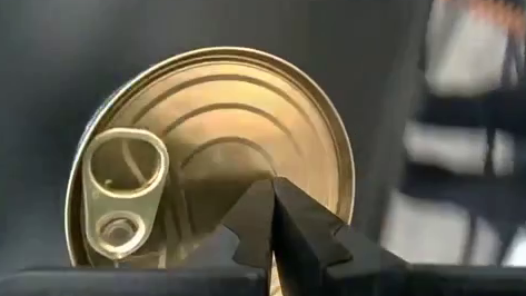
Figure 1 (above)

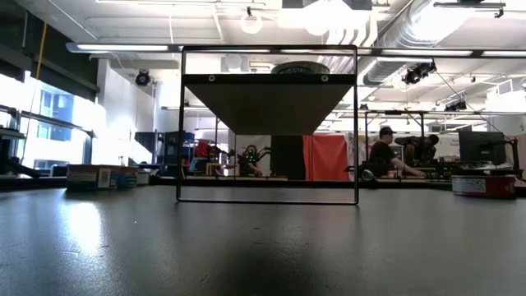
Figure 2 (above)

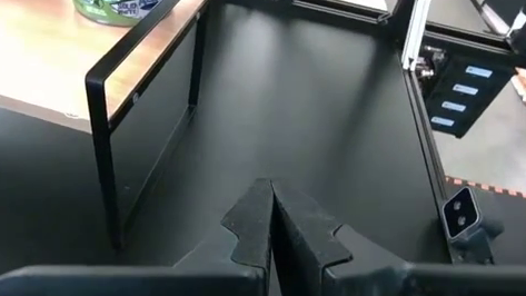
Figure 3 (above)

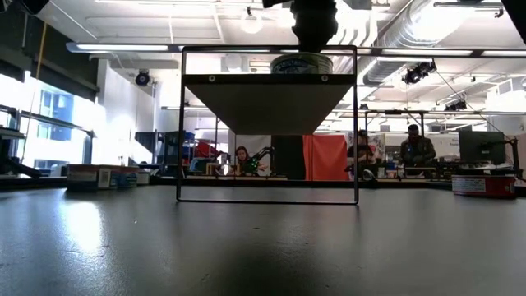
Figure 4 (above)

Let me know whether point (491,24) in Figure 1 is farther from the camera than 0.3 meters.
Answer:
Nope
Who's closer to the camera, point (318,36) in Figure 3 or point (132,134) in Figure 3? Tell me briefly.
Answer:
It's point (132,134) in Figure 3.
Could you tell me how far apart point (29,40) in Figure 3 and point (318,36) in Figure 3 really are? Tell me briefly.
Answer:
That's roughly 0.488 meters.
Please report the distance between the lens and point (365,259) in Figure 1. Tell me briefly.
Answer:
Maybe 0.062 meters.
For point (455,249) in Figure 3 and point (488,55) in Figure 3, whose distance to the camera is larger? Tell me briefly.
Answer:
Point (488,55) in Figure 3 sits farther back.
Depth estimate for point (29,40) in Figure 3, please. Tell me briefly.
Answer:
The depth is 0.239 meters.
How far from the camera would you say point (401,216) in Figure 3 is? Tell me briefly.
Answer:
I'd say 0.389 meters.
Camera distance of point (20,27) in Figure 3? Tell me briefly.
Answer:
It's roughly 0.248 meters from the lens.
